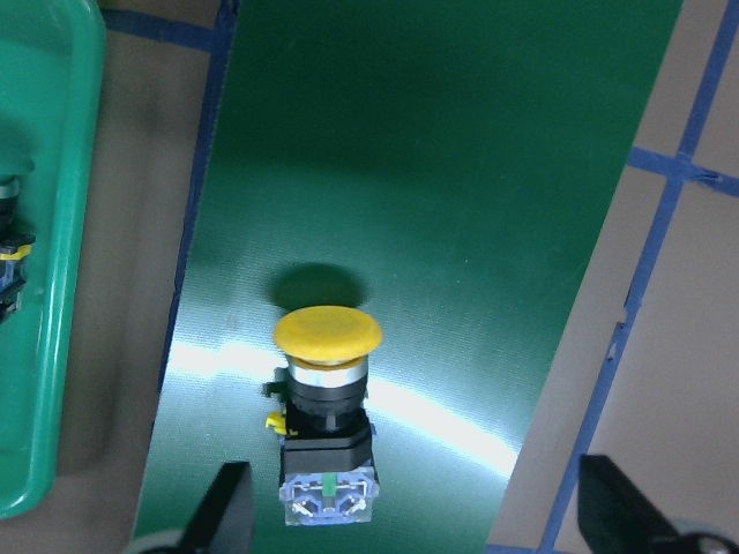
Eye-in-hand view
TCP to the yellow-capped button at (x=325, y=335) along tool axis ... 3.0 centimetres
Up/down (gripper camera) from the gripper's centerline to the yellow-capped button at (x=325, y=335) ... up
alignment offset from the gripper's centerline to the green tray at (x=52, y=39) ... 15.0 centimetres to the left / 15.2 centimetres up
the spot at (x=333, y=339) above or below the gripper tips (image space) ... above
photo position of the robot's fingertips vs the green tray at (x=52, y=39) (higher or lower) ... lower
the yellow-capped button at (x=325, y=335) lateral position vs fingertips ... 2.8 centimetres to the left
